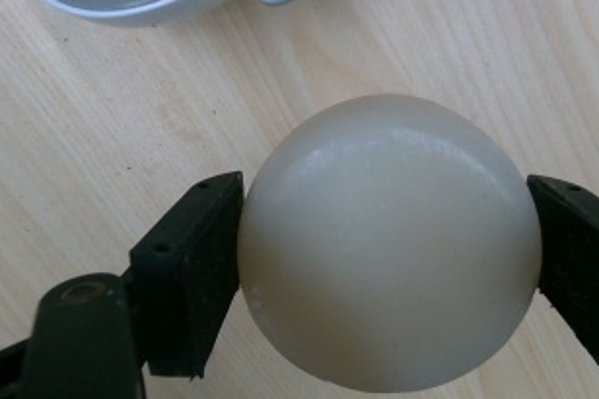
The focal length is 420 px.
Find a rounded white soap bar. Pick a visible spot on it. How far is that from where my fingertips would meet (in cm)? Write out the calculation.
Where the fingertips would meet: pixel (380, 199), depth ≈ 11.2 cm
Rounded white soap bar: pixel (389, 228), depth ≈ 7.6 cm
Ahead = object depth − fingertip depth = 7.6 − 11.2 = -3.6 cm
Right of the fingertips ≈ -0.1 cm
Down from the fingertips ≈ 0.3 cm
Total distance = √(ahead² + right² + down²) = √((-3.6)² + (-0.1)² + 0.3²) = 3.6 cm
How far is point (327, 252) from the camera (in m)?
0.077
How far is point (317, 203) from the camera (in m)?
0.076
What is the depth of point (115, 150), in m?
0.174
